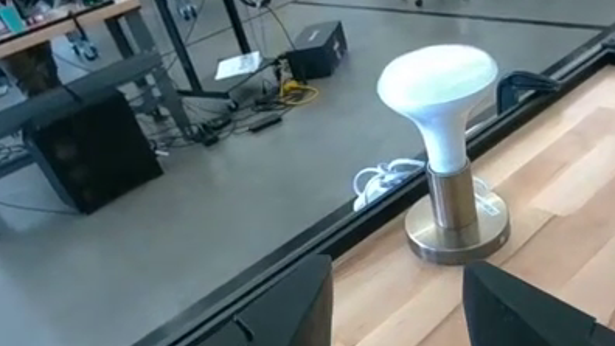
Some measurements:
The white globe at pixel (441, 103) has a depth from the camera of 36 cm.
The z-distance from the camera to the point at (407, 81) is 38 cm.
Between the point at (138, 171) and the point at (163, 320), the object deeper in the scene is the point at (138, 171).
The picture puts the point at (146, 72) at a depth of 282 cm.
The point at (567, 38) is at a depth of 279 cm.
